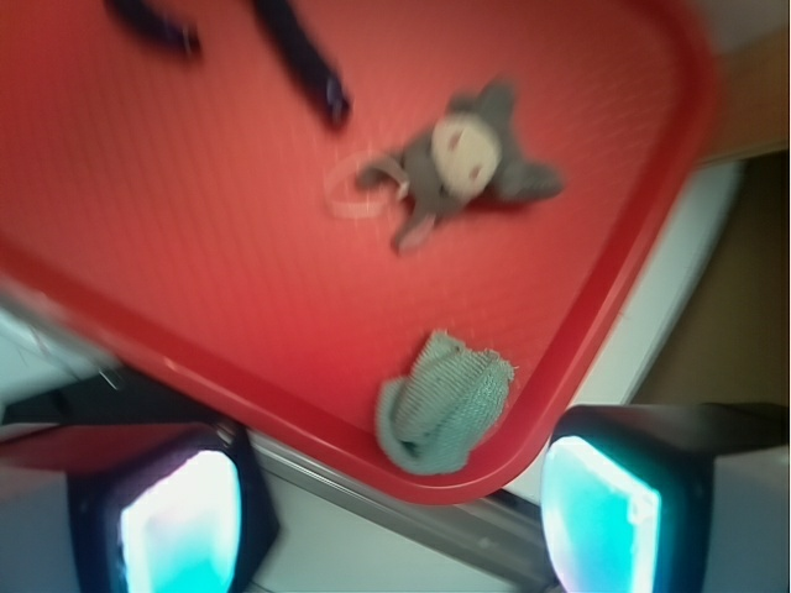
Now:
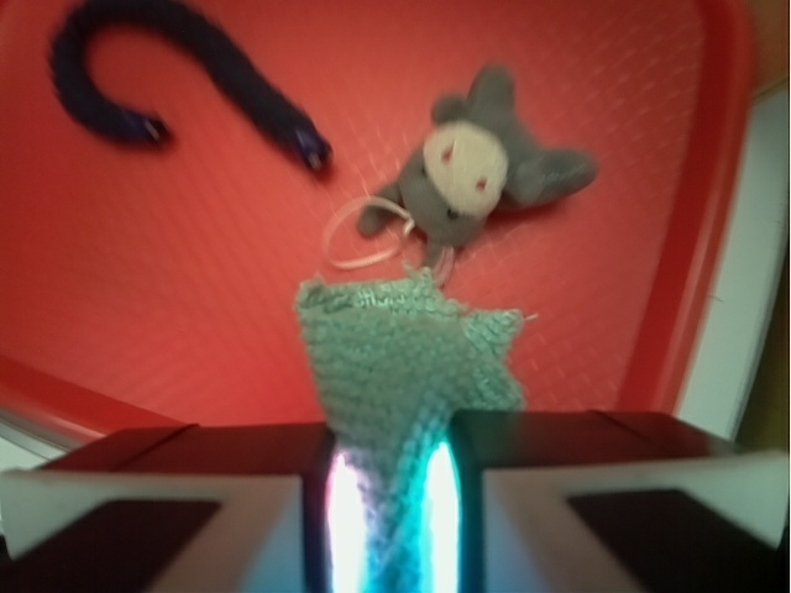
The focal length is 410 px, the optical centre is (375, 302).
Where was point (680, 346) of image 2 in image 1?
[588, 342]
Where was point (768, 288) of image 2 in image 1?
[667, 317]
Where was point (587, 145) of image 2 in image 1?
[559, 165]
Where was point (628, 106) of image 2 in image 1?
[599, 143]
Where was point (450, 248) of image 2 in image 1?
[431, 219]
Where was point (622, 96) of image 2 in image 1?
[596, 133]
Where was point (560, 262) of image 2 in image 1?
[513, 255]
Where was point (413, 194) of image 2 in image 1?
[415, 166]
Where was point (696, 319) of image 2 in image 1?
[605, 324]
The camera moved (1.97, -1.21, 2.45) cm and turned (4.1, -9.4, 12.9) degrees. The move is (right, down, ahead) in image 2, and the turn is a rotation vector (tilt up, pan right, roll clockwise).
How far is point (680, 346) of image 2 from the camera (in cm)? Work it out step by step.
Match in image 1: (588, 342)
Lens distortion: too large to triangulate
Depth by eye ≈ 15.7 cm
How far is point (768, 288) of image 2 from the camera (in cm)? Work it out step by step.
Match in image 1: (667, 317)
Lens distortion: too large to triangulate
Depth by eye ≈ 17.6 cm
